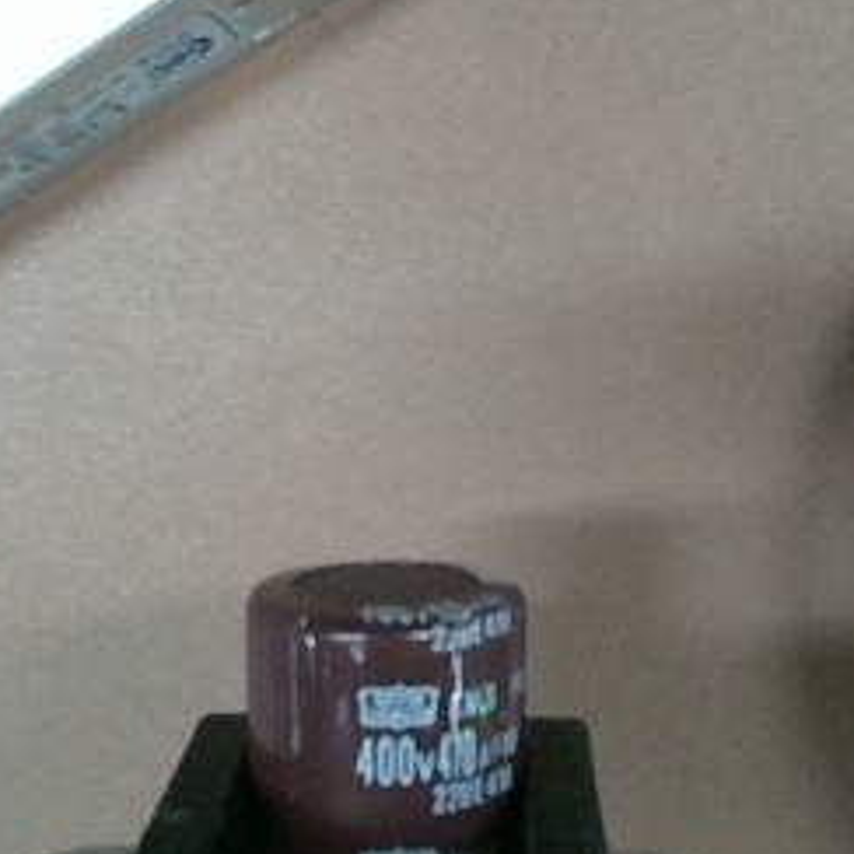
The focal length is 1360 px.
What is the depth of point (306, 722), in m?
0.134
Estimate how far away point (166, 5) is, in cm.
18.1
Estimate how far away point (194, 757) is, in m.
0.149
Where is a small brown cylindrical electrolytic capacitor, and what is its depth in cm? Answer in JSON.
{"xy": [386, 663], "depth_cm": 13.2}
